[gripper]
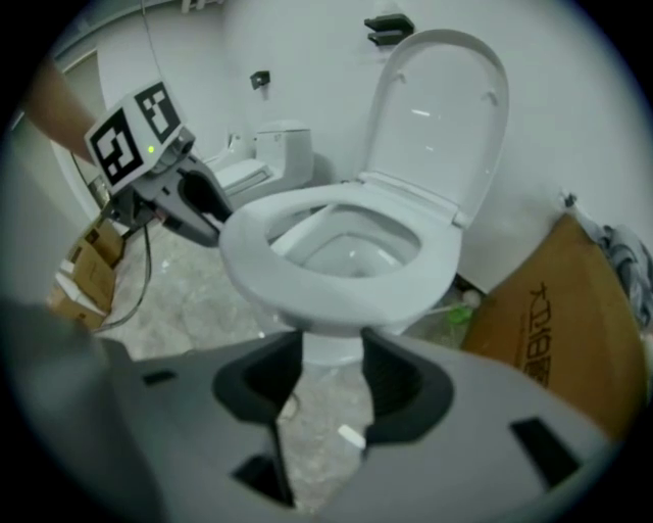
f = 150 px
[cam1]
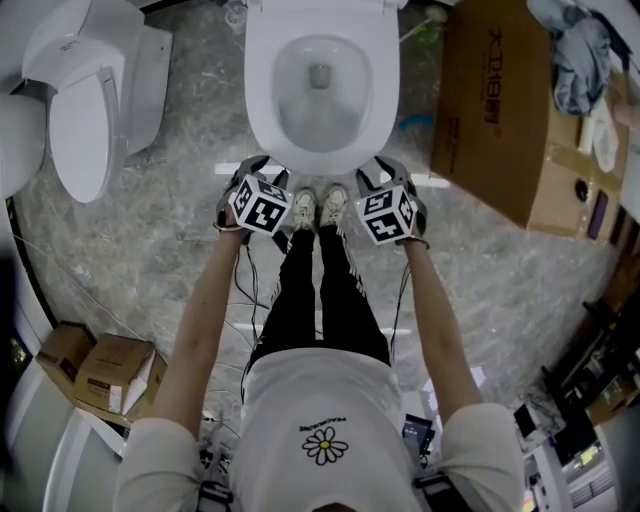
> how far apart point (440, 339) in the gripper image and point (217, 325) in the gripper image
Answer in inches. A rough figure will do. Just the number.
41
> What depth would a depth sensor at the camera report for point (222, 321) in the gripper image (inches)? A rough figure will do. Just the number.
25
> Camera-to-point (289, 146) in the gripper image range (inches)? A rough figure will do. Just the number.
26
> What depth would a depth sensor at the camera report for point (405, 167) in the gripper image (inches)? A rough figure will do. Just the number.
16
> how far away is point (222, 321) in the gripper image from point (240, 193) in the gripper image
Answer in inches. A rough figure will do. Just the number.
25
